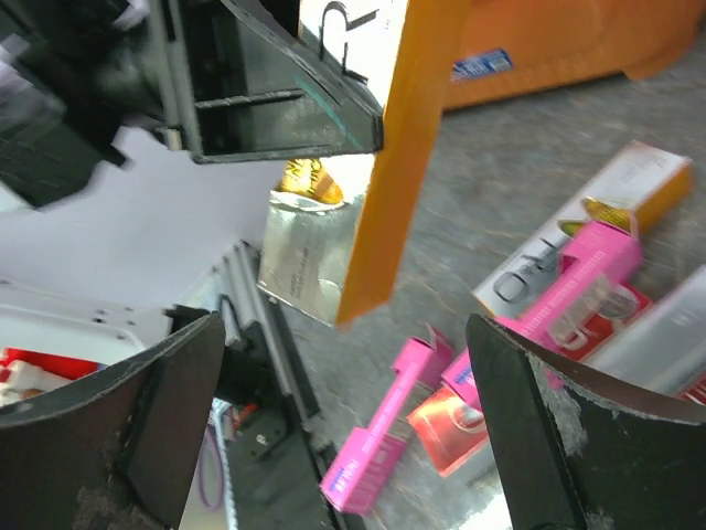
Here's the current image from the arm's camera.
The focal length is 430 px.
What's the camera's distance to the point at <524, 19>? 402 millimetres.
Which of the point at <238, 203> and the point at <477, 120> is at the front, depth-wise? The point at <477, 120>.
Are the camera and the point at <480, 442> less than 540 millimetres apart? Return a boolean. True
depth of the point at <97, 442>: 74 millimetres.
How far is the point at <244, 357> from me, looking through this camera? 536 millimetres.
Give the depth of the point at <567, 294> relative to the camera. 291 millimetres.
